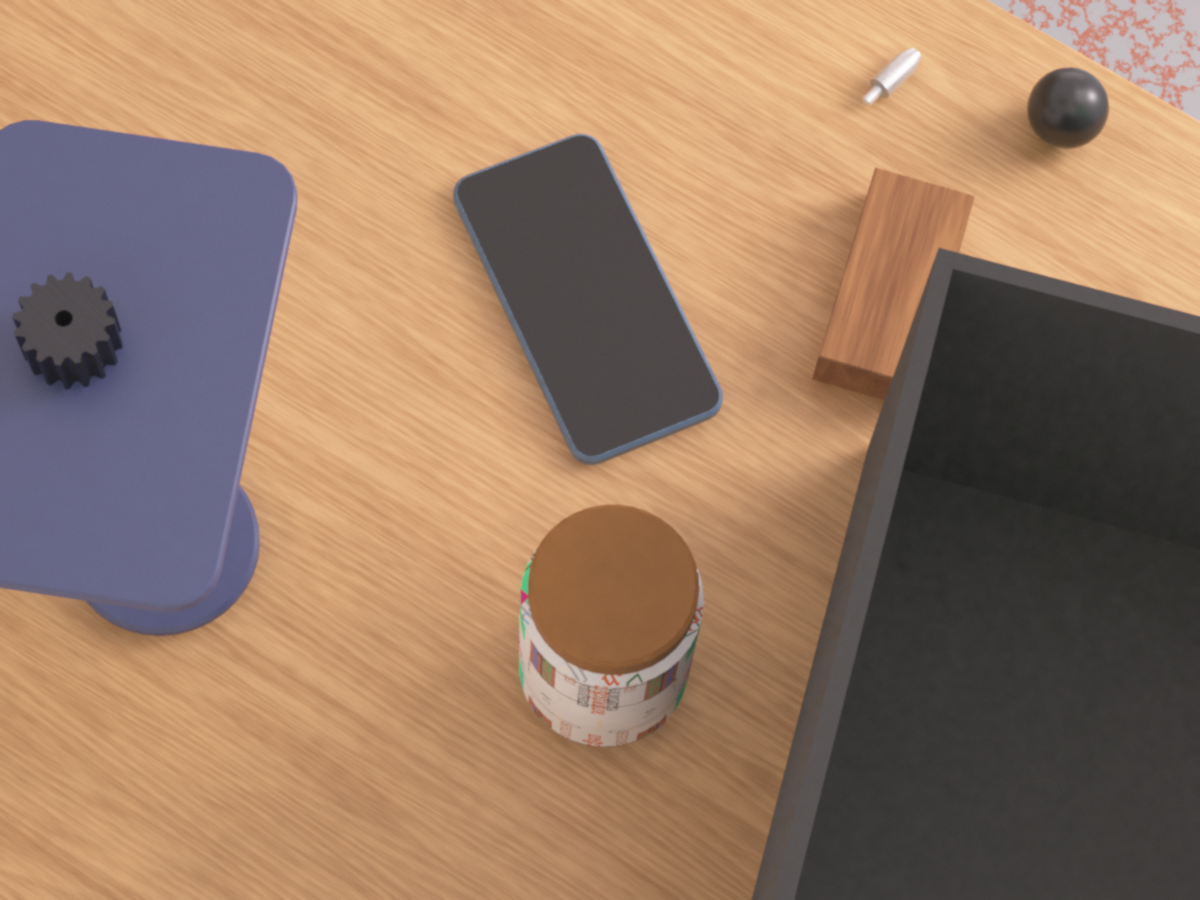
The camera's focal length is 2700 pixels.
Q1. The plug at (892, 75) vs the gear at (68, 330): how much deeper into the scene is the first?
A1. 32 centimetres.

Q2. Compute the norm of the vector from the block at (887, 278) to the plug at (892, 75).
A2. 12 centimetres.

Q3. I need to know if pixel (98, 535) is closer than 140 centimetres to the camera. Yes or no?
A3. Yes.

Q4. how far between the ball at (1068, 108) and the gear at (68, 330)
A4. 53 centimetres.

